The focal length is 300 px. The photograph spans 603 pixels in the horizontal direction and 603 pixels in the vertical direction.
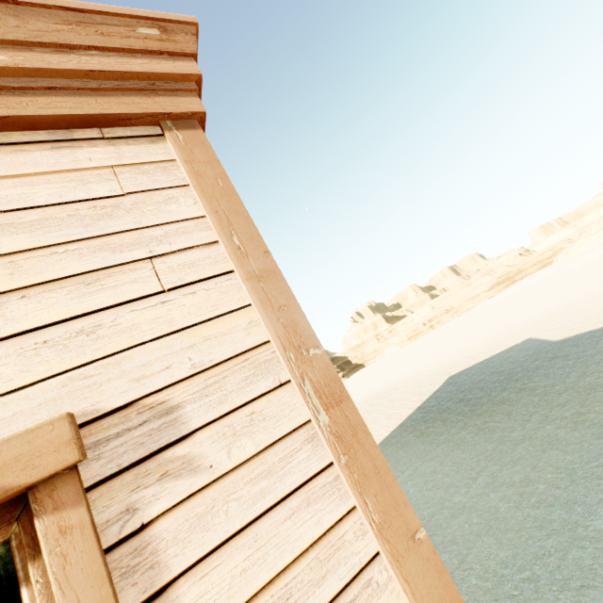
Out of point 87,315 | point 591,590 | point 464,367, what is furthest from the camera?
point 464,367

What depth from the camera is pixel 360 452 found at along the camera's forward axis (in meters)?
1.10

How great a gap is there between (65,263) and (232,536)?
1.05 meters

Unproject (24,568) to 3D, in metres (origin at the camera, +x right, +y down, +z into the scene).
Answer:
(-0.72, 0.69, 0.78)

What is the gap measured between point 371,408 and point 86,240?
31150 millimetres

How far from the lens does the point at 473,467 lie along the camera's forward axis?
10.3 m

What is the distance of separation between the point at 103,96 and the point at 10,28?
361 mm

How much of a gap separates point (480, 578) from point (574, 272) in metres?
57.1

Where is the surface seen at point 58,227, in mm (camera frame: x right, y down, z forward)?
(-885, -270, 1100)

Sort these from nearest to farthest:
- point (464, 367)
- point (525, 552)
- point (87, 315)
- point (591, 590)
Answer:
point (87, 315) < point (591, 590) < point (525, 552) < point (464, 367)

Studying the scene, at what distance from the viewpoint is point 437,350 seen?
4406 centimetres

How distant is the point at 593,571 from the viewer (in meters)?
5.30

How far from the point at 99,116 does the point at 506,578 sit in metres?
9.30

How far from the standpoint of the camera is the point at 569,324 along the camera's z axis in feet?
68.4

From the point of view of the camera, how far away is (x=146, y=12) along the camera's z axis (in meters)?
1.46

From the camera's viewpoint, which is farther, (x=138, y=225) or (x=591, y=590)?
(x=591, y=590)

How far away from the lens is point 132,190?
4.15 ft

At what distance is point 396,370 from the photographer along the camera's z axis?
156 ft

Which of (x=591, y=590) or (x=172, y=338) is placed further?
(x=591, y=590)

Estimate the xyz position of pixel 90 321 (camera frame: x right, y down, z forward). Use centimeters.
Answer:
(-70, 7, 100)

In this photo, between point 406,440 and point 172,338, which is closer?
point 172,338

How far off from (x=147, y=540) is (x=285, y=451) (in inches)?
17.6

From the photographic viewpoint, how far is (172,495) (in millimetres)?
886
